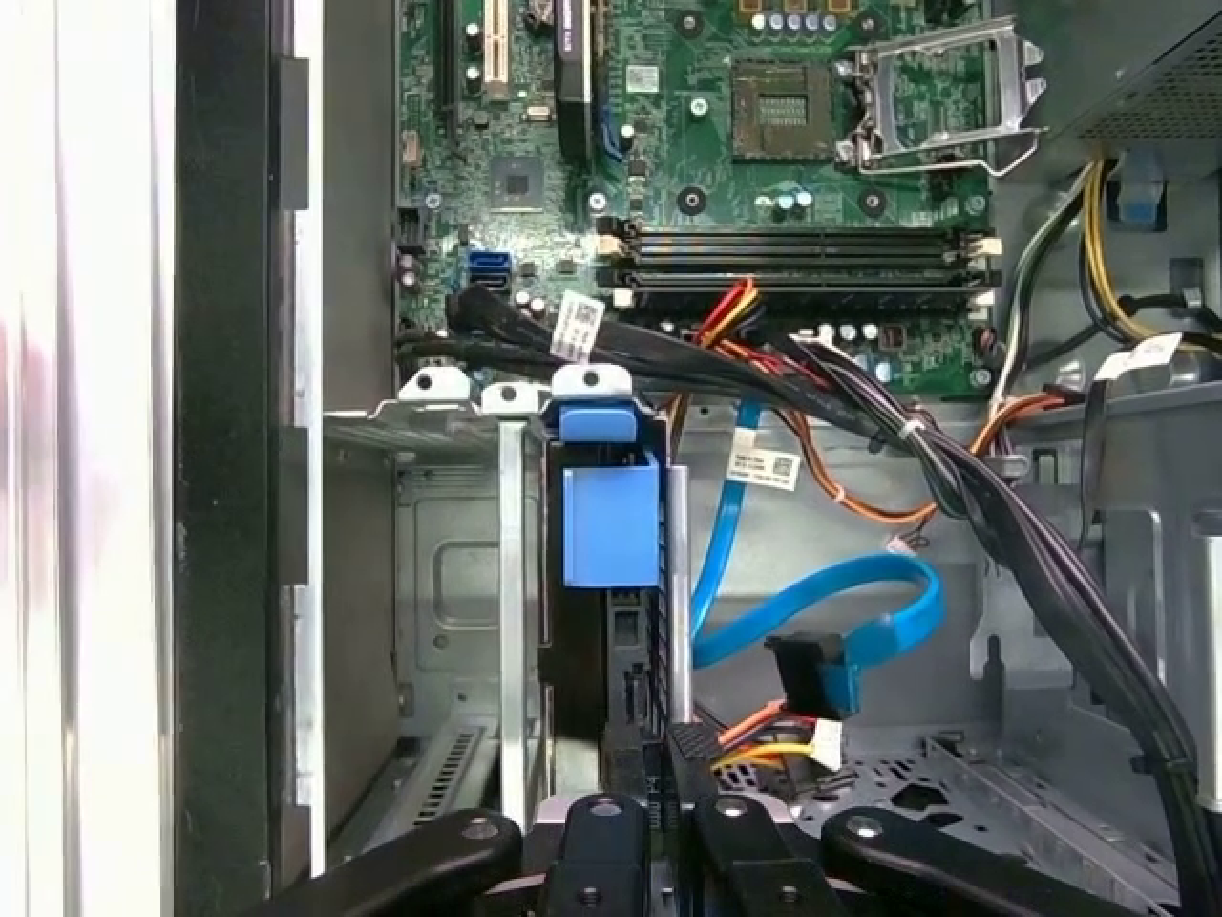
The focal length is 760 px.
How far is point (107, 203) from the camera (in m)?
0.321
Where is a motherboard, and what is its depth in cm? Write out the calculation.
Pixel: (638, 153)
Edge pixels: (400, 197), (988, 197)
Apparent size = 988 - 400 = 588 px
True size ≈ 24.2 cm
Distance from the camera = focal length * true size / apparent size = 760 * 24.2 / 588 = 31.3 cm
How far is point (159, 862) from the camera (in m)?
0.316
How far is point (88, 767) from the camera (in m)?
0.316
